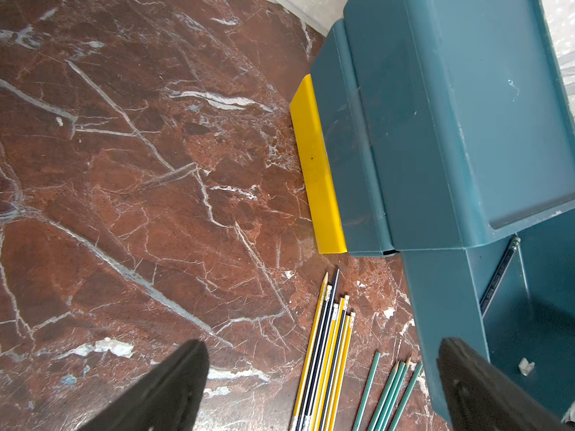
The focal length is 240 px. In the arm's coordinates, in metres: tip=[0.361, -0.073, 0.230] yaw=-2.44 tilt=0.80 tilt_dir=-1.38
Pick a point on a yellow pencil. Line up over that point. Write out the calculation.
Yellow pencil: pixel (322, 293)
Where the gripper would land: (239, 296)
Offset right in the picture ≈ 0.107 m
Offset up in the picture ≈ -0.002 m
Picture right, in the arm's axes = (cos(yaw), sin(yaw)) = (cos(-2.44), sin(-2.44)) = (-0.764, -0.645)
Picture up, in the arm's axes = (-sin(yaw), cos(yaw)) = (0.645, -0.764)
Move = offset right × picture right + offset up × picture up = 0.107 × (-0.764, -0.645) + (-0.002) × (0.645, -0.764) = (-0.083, -0.067) m
Target = tip + move = (0.361, -0.073) + (-0.083, -0.067) = (0.278, -0.140) m
Length of the move = √((-0.083)² + (-0.067)²) = 0.107 m
Lined up before the move (within 0.02 m)? 0.107 ≥ 0.02, so no
